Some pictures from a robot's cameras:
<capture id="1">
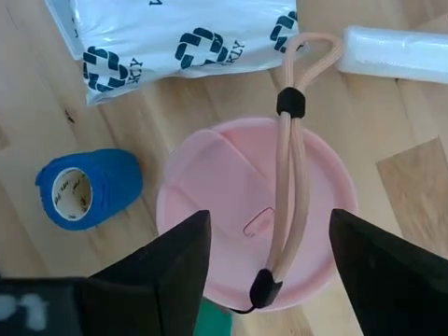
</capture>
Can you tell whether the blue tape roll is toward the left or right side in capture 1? Left.
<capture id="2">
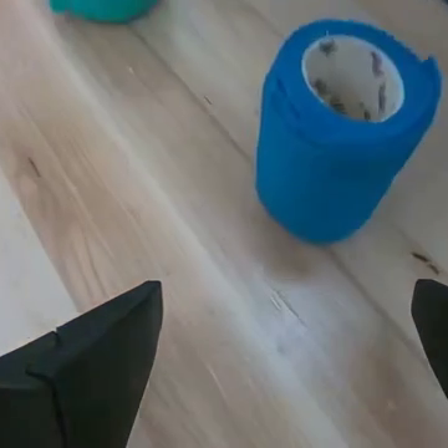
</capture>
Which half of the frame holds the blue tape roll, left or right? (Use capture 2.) Right.
